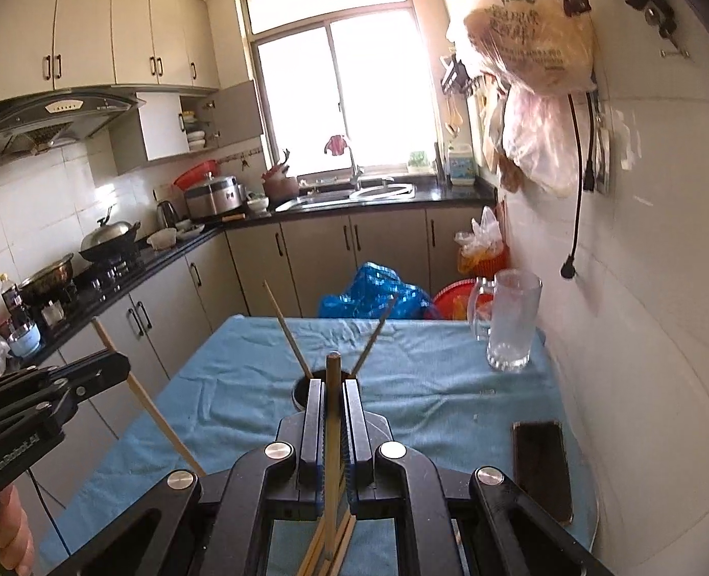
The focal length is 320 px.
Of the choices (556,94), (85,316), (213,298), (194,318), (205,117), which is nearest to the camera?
(556,94)

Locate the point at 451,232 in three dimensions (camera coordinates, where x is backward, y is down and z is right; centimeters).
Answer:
(-142.3, -26.4, 46.0)

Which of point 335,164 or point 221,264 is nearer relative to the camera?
point 221,264

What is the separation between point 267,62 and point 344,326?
2.087 metres

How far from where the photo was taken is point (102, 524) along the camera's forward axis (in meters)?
0.231

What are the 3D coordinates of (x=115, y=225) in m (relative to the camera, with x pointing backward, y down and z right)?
(-1.111, -0.307, -1.084)

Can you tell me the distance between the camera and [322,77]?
1751mm

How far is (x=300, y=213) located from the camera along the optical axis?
5.040ft

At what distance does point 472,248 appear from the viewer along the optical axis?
1.195 m

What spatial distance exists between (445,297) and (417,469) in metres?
0.950

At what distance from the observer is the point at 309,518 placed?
0.059 meters

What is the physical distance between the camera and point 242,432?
1.367 ft

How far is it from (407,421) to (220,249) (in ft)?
4.967

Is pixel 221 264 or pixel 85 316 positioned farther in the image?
pixel 221 264

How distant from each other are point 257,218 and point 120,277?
77.7cm

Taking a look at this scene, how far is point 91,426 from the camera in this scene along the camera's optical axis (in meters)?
0.741

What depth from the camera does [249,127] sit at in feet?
6.175

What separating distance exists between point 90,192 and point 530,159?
192.4 cm

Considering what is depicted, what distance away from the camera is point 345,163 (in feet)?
6.561

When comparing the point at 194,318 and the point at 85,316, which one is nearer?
the point at 85,316

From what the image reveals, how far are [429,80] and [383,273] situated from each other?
1387 millimetres

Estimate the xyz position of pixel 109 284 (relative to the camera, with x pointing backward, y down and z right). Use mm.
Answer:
(-1015, -31, -1016)

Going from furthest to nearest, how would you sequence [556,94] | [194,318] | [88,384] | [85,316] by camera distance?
[194,318]
[85,316]
[556,94]
[88,384]
